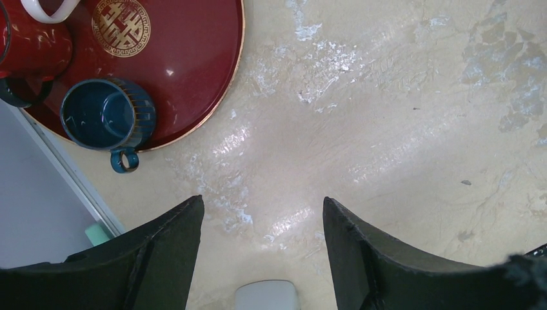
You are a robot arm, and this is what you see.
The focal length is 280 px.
As the picture shows it, must the red mug at (32,45) be moved right or left so that it lines up with the unmoving gripper?
=> right
Which way along the left-right axis of the frame is the blue mug at (106,119) from the hand?
=> left
in the photo, does the blue mug at (106,119) have to go down or up to get to the red mug at (32,45)?
=> up
Say the robot moves its gripper 9 cm forward in the direction it's pointing. Would the fingertips end up short of where they'd be level with the blue mug at (106,119)?
=> Yes.
